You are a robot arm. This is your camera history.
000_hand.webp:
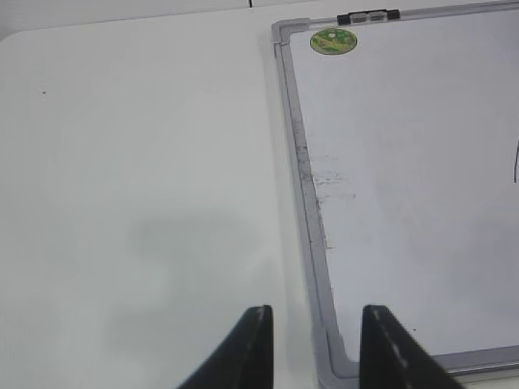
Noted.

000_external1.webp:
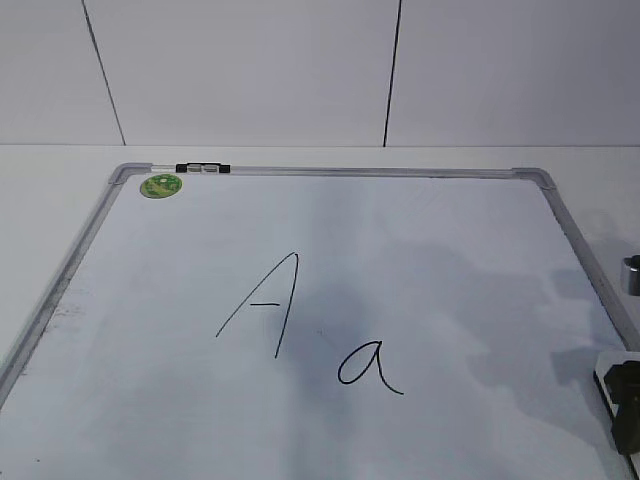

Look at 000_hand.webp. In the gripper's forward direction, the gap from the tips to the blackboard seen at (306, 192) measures 0.29 metres.
